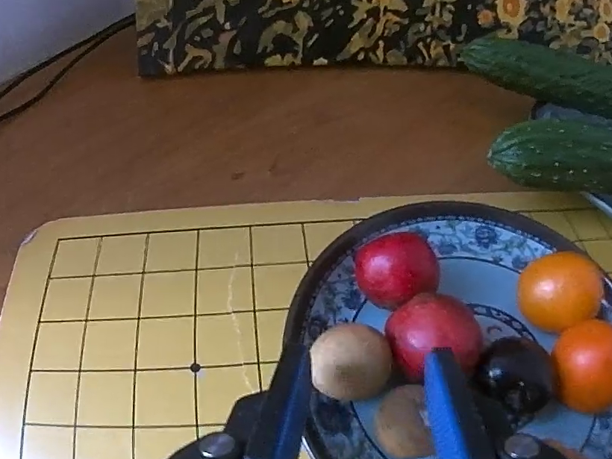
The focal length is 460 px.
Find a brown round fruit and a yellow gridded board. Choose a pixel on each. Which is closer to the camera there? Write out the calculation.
Brown round fruit: pixel (348, 356), depth ≈ 13.6 cm
Yellow gridded board: pixel (116, 309), depth ≈ 16.3 cm
Depths: 13.6 < 16.3
Answer: brown round fruit
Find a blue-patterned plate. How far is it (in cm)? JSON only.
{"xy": [481, 245], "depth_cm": 20.1}
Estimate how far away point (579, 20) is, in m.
0.33
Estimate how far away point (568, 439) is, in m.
0.15
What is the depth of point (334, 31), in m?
0.29
